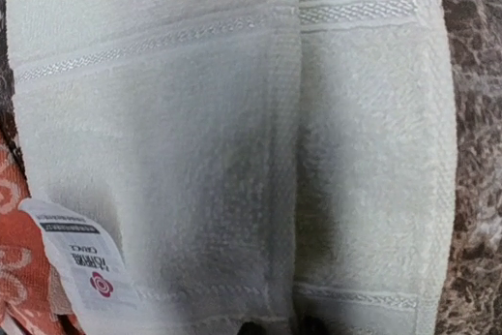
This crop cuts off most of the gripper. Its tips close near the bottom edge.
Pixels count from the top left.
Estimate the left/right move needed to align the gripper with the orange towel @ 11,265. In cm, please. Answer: left 12.6 centimeters
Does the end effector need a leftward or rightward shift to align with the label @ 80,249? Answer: left
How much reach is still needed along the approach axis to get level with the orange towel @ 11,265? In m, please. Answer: approximately 0.022 meters
